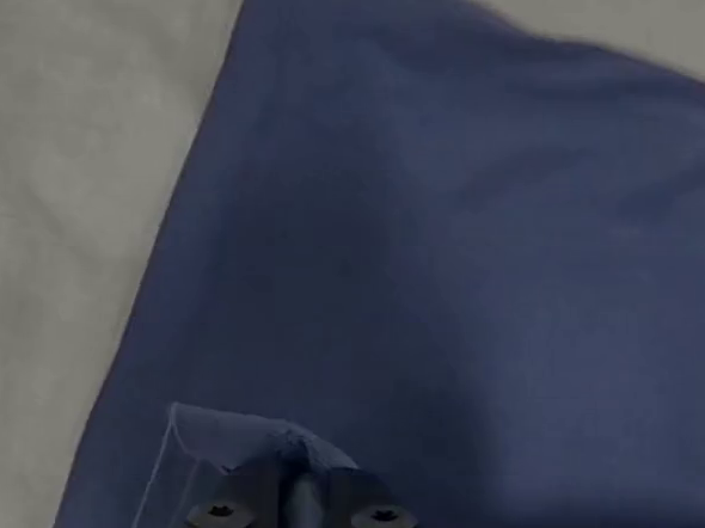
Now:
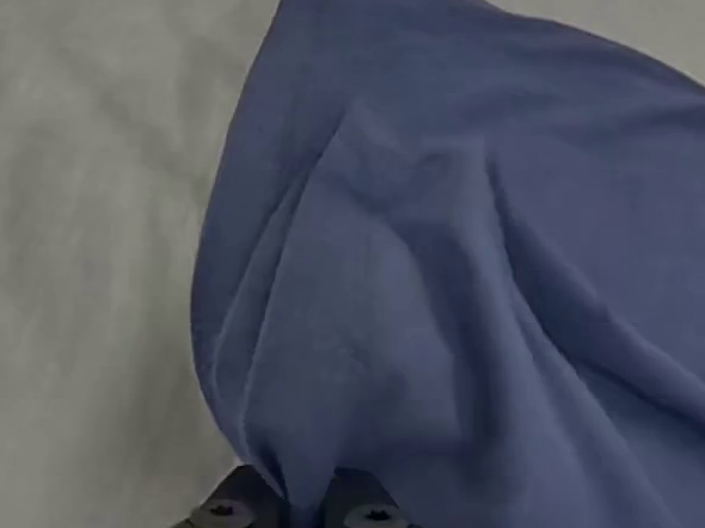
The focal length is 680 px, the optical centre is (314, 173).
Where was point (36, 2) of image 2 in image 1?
out of view
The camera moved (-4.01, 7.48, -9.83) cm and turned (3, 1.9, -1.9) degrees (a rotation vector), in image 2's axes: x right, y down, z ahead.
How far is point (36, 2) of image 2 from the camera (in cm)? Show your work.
Same point in image 1: out of view, so can't triangulate
Depth ≈ 28.8 cm
